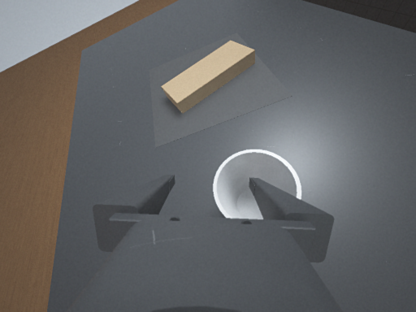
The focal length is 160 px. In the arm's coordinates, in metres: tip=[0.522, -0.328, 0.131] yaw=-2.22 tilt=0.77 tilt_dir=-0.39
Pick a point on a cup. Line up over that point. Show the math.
Cup: at (238, 181)
Spot straight below the gripper: (224, 200)
Error right in the image ≈ 0.023 m
Error up in the image ≈ 0.013 m
Image right, in the arm's axes = (cos(yaw), sin(yaw)) = (cos(-2.22), sin(-2.22)) = (-0.605, -0.797)
Image up, in the arm's axes = (-sin(yaw), cos(yaw)) = (0.797, -0.605)
Move = error right × image right + error up × image up = 0.023 × (-0.605, -0.797) + 0.013 × (0.797, -0.605) = (-0.004, -0.026) m
New position = tip + move = (0.522, -0.328) + (-0.004, -0.026) = (0.518, -0.354) m
Distance to move = √((-0.004)² + (-0.026)²) = 0.026 m
Already lined up (within 0.02 m)? 0.026 ≥ 0.02, so no
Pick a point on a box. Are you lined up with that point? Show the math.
Box: at (209, 75)
Spot straight below the gripper: (224, 200)
Error right in the image ≈ -0.025 m
Error up in the image ≈ 0.246 m
Image right, in the arm's axes = (cos(yaw), sin(yaw)) = (cos(-2.22), sin(-2.22)) = (-0.605, -0.797)
Image up, in the arm's axes = (-sin(yaw), cos(yaw)) = (0.797, -0.605)
Move = error right × image right + error up × image up = -0.025 × (-0.605, -0.797) + 0.246 × (0.797, -0.605) = (0.211, -0.129) m
New position = tip + move = (0.522, -0.328) + (0.211, -0.129) = (0.733, -0.457) m
Distance to move = √(0.211² + (-0.129)²) = 0.247 m
Lined up (within 0.02 m)? 0.247 ≥ 0.02, so no
